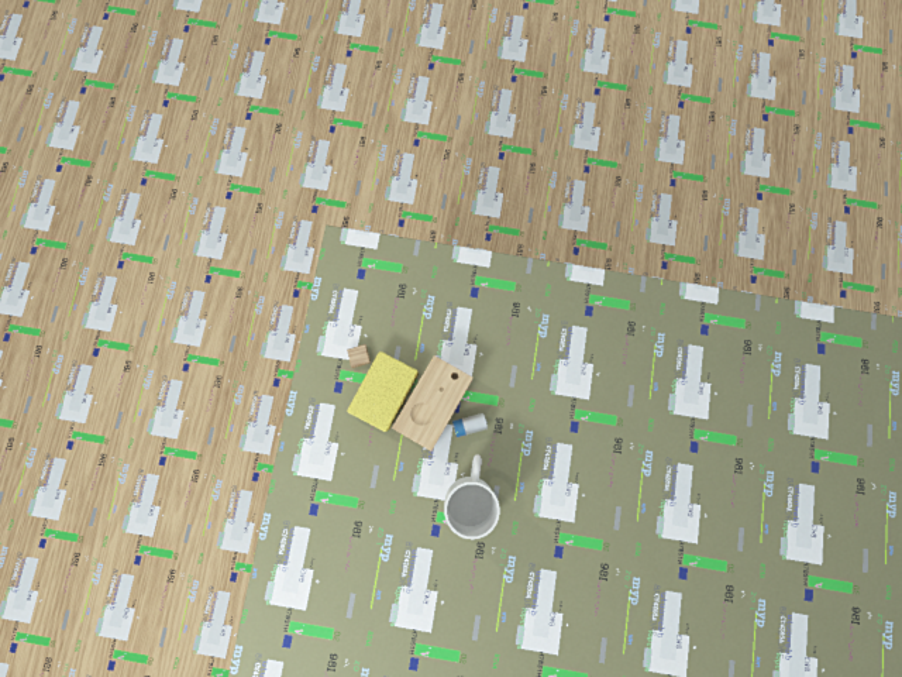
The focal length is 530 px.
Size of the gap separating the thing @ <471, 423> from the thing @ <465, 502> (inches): 1.5
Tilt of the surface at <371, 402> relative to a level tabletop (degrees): 0
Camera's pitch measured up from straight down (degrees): 10
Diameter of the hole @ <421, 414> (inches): 1.4
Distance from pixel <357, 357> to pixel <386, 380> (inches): 2.5
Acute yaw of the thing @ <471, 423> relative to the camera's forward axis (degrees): 73
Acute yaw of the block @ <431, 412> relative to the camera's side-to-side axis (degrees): 60
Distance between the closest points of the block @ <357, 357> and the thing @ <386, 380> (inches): 0.3
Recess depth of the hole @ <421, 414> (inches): 0.2
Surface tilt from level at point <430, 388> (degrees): 0
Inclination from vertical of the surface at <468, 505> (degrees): 90
